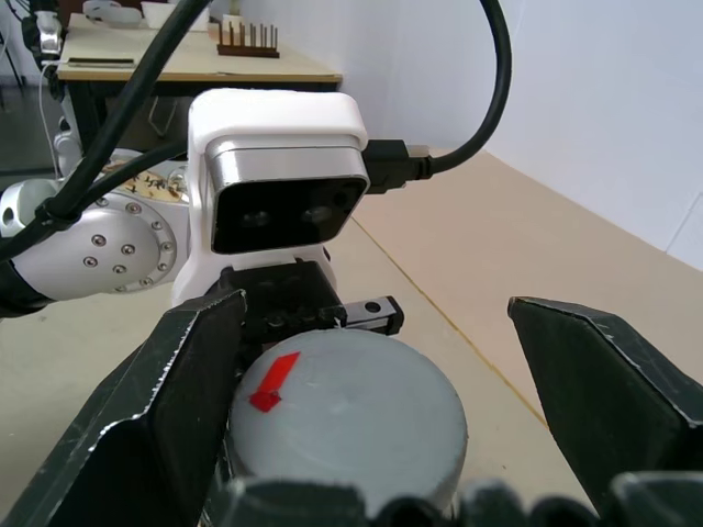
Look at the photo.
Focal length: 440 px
Query: Give me the range from the camera to the point at (643, 457).
Result: 6.2 centimeters.
Query: Depth estimate for the lid at (346, 412), please.
Result: 8.8 centimeters.
Query: How far off is the point at (370, 480) from whoever took this picture?
Result: 7.7 centimeters.
Query: camera distance: the point at (299, 111) less than the point at (132, 245)?
Result: Yep.
Query: For the point at (224, 175) and the point at (201, 304), whose distance to the camera is larger?
Result: The point at (224, 175).
Query: Would the point at (533, 367) be more than 7 centimeters from the camera in this shot?
Result: Yep.
